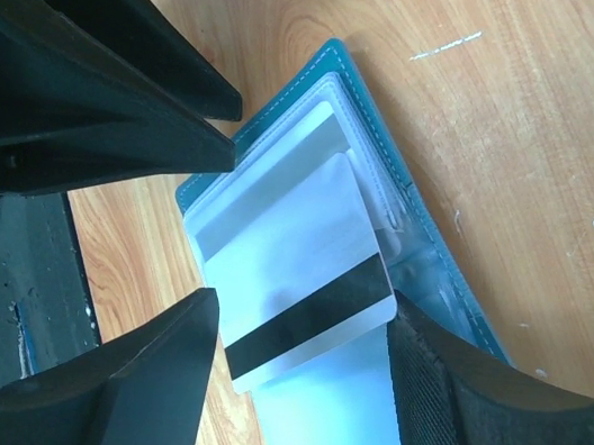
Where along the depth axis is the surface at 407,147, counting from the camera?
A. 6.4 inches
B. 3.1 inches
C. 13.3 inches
A
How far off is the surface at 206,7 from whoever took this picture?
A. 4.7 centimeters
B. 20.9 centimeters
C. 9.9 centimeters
B
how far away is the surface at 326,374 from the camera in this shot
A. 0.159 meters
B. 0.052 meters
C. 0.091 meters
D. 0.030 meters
A
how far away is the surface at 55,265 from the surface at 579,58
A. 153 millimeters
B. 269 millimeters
B
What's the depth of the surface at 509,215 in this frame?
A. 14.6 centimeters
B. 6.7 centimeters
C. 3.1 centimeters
A
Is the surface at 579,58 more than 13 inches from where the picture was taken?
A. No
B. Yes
A
